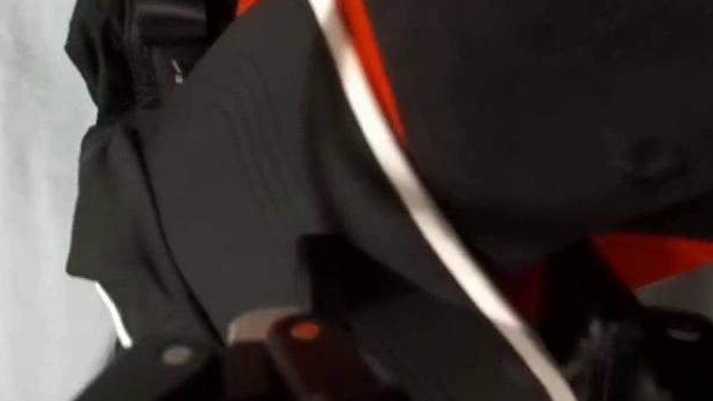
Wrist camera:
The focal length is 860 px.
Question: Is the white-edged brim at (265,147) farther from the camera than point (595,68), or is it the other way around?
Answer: That would be the white-edged brim at (265,147).

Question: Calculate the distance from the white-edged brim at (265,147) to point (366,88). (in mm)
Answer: Best guess: 25 mm.

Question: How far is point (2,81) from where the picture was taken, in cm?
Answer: That's 35.7 cm.

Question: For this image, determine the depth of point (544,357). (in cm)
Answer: Estimated at 15.9 cm.

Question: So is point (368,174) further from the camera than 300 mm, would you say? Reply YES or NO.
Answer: NO

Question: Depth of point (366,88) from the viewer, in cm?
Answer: The depth is 16.0 cm.

